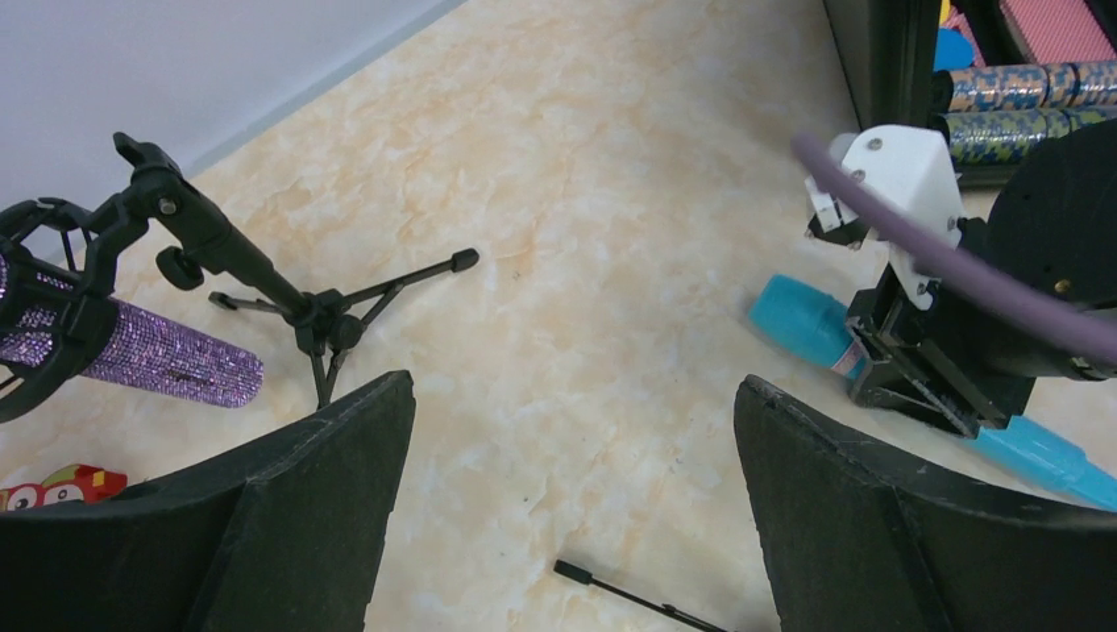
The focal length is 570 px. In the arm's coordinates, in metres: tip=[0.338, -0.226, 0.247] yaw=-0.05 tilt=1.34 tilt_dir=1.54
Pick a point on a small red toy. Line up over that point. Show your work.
Small red toy: at (53, 486)
Going straight down, the gripper lands at: (595, 514)
Gap right in the picture ≈ -0.342 m
Gap up in the picture ≈ 0.014 m
Picture right, in the arm's axes = (cos(yaw), sin(yaw)) = (cos(-0.05), sin(-0.05)) = (0.999, -0.050)
Picture up, in the arm's axes = (-sin(yaw), cos(yaw)) = (0.050, 0.999)
Move = gap right × picture right + gap up × picture up = -0.342 × (0.999, -0.050) + 0.014 × (0.050, 0.999) = (-0.341, 0.031) m
Target = tip + move = (0.338, -0.226) + (-0.341, 0.031) = (-0.003, -0.195) m
Distance to move = √((-0.341)² + 0.031²) = 0.342 m
Lined up before moving (within 0.02 m)? 0.342 ≥ 0.02, so no
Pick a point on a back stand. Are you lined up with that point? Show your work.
Back stand: at (264, 275)
Going straight down, the gripper lands at: (595, 514)
Gap right in the picture ≈ -0.166 m
Gap up in the picture ≈ 0.101 m
Picture right, in the arm's axes = (cos(yaw), sin(yaw)) = (cos(-0.05), sin(-0.05)) = (0.999, -0.050)
Picture up, in the arm's axes = (-sin(yaw), cos(yaw)) = (0.050, 0.999)
Move = gap right × picture right + gap up × picture up = -0.166 × (0.999, -0.050) + 0.101 × (0.050, 0.999) = (-0.161, 0.109) m
Target = tip + move = (0.338, -0.226) + (-0.161, 0.109) = (0.177, -0.117) m
Distance to move = √((-0.161)² + 0.109²) = 0.194 m
Lined up (within 0.02 m)? 0.194 ≥ 0.02, so no
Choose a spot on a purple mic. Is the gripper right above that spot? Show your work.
Purple mic: at (145, 349)
Going straight down, the gripper lands at: (595, 514)
Gap right in the picture ≈ -0.213 m
Gap up in the picture ≈ 0.058 m
Picture right, in the arm's axes = (cos(yaw), sin(yaw)) = (cos(-0.05), sin(-0.05)) = (0.999, -0.050)
Picture up, in the arm's axes = (-sin(yaw), cos(yaw)) = (0.050, 0.999)
Move = gap right × picture right + gap up × picture up = -0.213 × (0.999, -0.050) + 0.058 × (0.050, 0.999) = (-0.210, 0.069) m
Target = tip + move = (0.338, -0.226) + (-0.210, 0.069) = (0.128, -0.157) m
Distance to move = √((-0.210)² + 0.069²) = 0.221 m
Lined up (within 0.02 m)? 0.221 ≥ 0.02, so no
